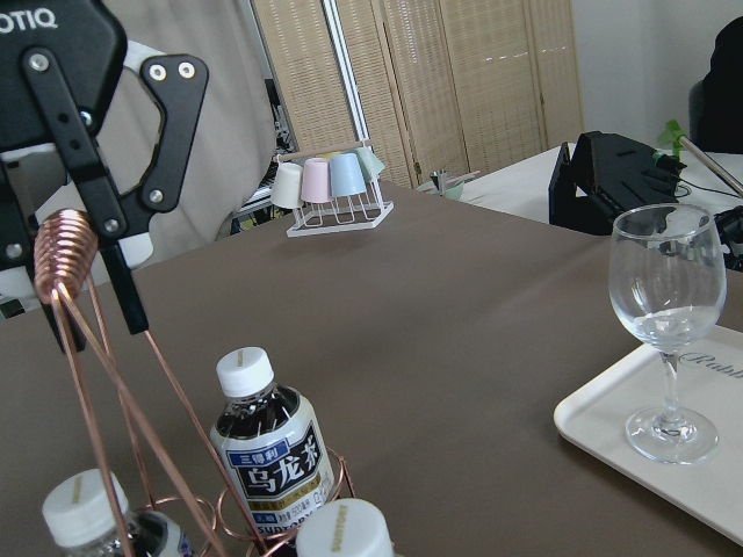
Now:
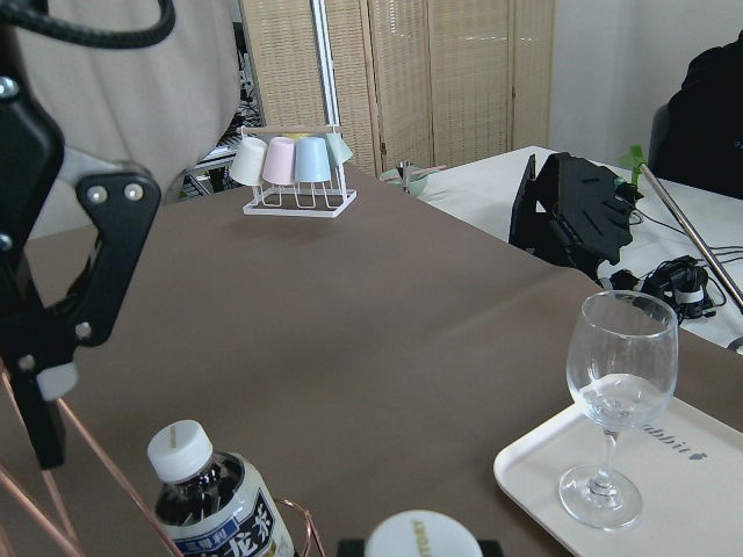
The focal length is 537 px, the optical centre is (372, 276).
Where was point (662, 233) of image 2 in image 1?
[713, 200]
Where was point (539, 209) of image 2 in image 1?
[579, 193]
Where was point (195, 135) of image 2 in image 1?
[238, 179]
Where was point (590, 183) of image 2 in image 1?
[626, 156]
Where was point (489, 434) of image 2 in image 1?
[547, 392]
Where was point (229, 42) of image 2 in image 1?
[260, 89]
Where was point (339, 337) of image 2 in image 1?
[387, 326]
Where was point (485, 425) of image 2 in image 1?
[542, 384]
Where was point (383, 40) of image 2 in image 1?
[405, 64]
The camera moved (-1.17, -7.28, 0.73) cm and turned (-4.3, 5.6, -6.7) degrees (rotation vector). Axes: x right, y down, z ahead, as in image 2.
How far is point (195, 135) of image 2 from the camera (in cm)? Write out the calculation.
Same point in image 1: (238, 179)
Lens distortion: small
Without the rotation = (238, 179) rotated by (4.3, -5.6, 6.7) degrees = (193, 114)
Disparity in y = 114 - 135 = -21 px
Pixels from centre = 114 - 276 = -162 px
Depth = (focal length * move down - pixels from centre * move ahead) / disparity = (537 * (-7.28) - (-162) * 0.73) / (-21) = (-3909.36 - (-118.26)) / (-21) = -3791.1 / (-21) = 180.5 cm
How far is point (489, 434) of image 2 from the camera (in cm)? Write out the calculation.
Same point in image 1: (547, 392)
Lens distortion: small
Without the rotation = (547, 392) rotated by (4.3, -5.6, 6.7) degrees = (477, 364)
Disparity in y = 364 - 434 = -70 px
Pixels from centre = 364 - 276 = 88 px
Depth = (focal length * move down - pixels from centre * move ahead) / disparity = (537 * (-7.28) - 88 * 0.73) / (-70) = (-3909.36 - 64.24) / (-70) = -3973.6 / (-70) = 56.8 cm
